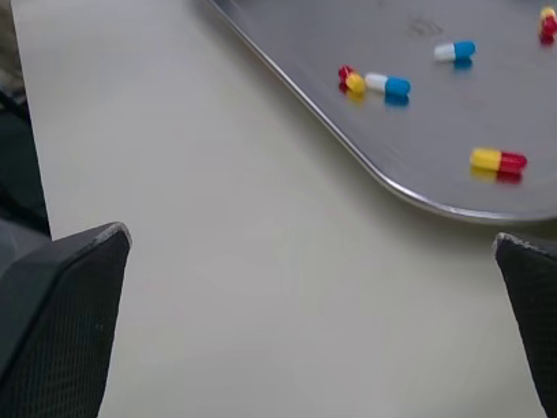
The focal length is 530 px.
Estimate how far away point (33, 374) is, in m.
0.062
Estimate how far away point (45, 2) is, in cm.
38.9
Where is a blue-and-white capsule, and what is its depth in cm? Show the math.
Location: (377, 82)
Edge pixels: (364, 80), (410, 89)
Apparent size = √((410 − 364)² + (89 − 80)²) = 47 px
Actual size ≈ 2.2 cm
Distance = focal length × actual size / apparent size = 530 × 2.2 / 47 = 24.8 cm
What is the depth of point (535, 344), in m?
0.089
